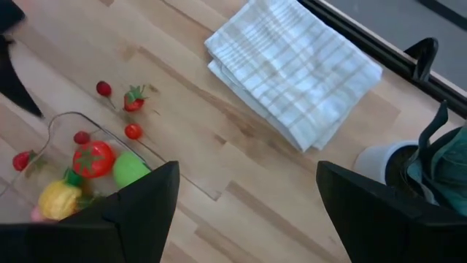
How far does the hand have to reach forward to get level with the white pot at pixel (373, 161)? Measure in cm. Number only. 20.5
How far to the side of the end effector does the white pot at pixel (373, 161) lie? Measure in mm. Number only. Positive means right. 191
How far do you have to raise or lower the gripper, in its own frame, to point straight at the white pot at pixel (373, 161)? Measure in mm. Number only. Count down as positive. 105
